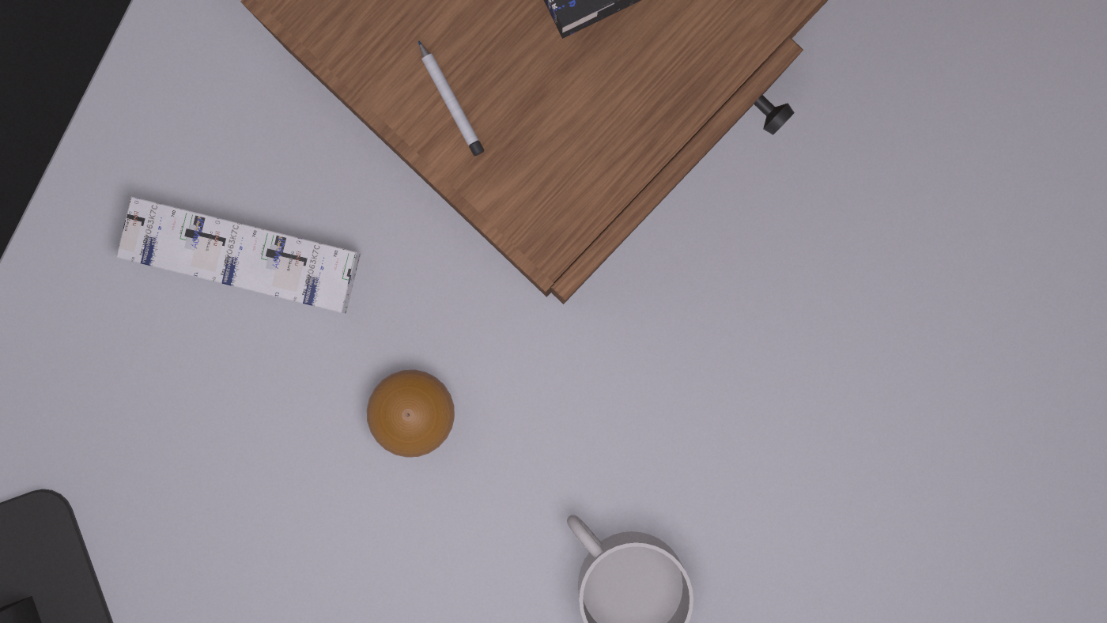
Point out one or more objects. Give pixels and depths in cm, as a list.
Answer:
- box (238, 254): 176.0 cm

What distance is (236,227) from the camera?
1761mm

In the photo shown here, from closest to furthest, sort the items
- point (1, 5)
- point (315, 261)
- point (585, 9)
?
point (585, 9)
point (315, 261)
point (1, 5)

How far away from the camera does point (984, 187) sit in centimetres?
180.1

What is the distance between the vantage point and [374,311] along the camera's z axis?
180.0cm

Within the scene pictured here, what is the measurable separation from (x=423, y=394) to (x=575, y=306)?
0.157m

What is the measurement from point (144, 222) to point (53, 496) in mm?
244

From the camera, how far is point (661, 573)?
1794 mm

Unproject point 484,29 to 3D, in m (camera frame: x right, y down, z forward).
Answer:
(-0.050, -0.202, 1.530)

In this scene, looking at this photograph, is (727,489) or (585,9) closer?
(585,9)

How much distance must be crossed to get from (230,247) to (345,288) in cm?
10.1

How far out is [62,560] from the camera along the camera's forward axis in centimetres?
178.8

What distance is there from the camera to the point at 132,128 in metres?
1.801

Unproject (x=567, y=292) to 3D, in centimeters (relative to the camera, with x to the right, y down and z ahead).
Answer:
(1.0, -1.4, 152.8)

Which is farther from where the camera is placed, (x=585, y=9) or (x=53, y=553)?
(x=53, y=553)

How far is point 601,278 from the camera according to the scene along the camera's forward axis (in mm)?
1800

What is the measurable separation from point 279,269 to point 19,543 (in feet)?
1.049

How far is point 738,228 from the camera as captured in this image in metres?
1.800
